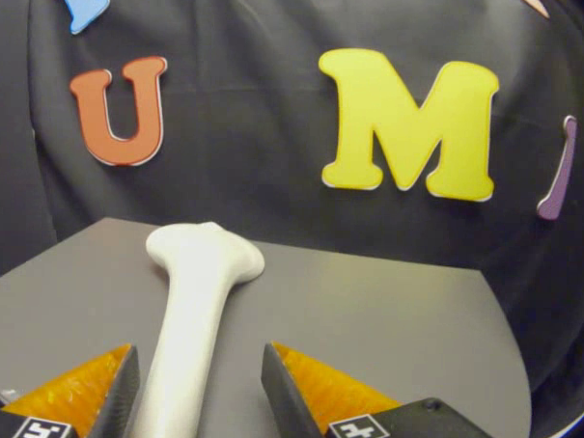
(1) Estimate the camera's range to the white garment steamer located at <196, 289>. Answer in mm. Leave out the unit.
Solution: 208
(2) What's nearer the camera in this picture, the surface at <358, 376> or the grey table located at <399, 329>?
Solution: surface at <358, 376>
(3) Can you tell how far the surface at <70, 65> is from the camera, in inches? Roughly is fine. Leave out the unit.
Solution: 22
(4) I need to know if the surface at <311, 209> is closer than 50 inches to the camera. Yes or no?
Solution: Yes.
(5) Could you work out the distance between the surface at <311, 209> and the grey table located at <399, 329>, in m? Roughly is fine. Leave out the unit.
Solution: 0.43
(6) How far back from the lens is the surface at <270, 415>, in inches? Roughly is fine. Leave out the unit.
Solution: 6
